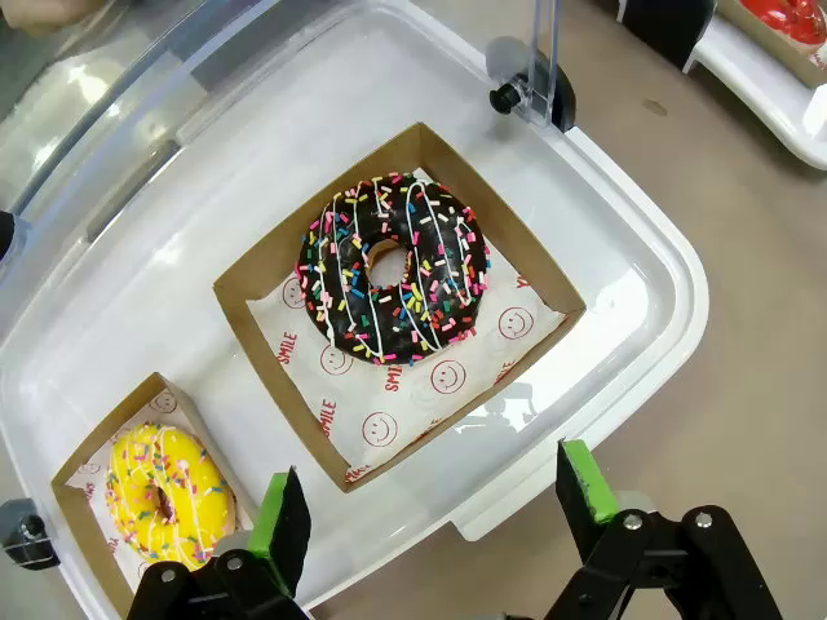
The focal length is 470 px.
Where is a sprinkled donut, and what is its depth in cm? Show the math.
Position in the image: (397, 323)
Edge pixels: (305, 302), (483, 238)
Span in the image = √((483 - 305)² + (302 - 238)²) = 189 px
Physical span ≈ 9.0 cm
Distance from the camera = focal length · physical span / span in the image = 470 · 9.0 / 189 = 22.4 cm
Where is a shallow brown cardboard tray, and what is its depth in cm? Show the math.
Position in the image: (256, 274)
Edge pixels: (273, 395), (512, 212)
Span in the image = √((512 - 273)² + (395 - 212)²) = 301 px
Physical span ≈ 14.8 cm
Distance from the camera = focal length · physical span / span in the image = 470 · 14.8 / 301 = 23.1 cm
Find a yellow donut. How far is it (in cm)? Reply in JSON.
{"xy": [171, 503], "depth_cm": 21.8}
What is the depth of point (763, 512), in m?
0.202
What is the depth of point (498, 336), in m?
0.237
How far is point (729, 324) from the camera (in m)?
0.223
